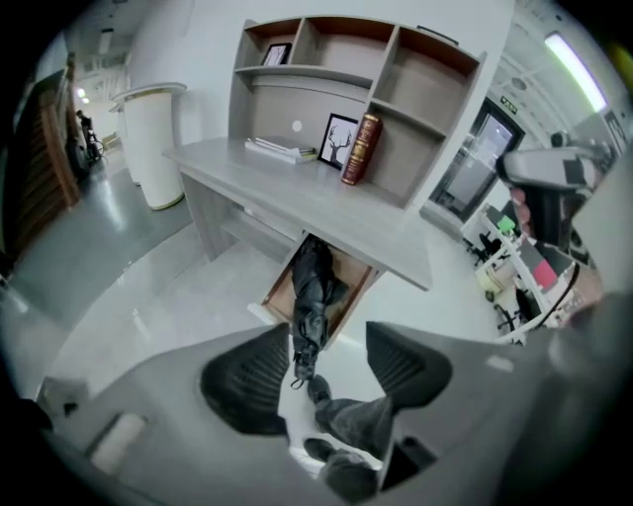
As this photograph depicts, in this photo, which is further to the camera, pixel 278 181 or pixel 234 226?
pixel 234 226

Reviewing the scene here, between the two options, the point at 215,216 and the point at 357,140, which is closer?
the point at 357,140

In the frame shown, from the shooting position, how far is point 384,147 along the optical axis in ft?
1.70

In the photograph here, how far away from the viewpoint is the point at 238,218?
860mm

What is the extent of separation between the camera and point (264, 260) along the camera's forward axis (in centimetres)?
105.0

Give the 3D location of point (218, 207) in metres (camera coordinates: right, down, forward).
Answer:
(-0.585, -0.257, 0.739)

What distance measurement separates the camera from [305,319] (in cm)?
26.3

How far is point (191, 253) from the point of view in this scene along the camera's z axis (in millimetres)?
810

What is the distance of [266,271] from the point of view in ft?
3.30

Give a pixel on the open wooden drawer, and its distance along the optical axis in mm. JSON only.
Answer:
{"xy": [359, 292], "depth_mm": 357}

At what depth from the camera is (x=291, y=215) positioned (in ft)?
1.07

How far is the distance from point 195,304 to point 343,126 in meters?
1.22

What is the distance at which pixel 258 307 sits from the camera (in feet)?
1.12

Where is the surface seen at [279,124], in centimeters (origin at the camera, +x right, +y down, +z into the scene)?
(-20.8, -64.9, 60.5)

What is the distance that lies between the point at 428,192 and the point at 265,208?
2.153ft

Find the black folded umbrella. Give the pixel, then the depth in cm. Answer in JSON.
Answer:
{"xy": [313, 292], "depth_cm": 30.8}

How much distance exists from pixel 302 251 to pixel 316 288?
100 millimetres

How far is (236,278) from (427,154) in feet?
3.99

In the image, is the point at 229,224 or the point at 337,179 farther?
the point at 229,224
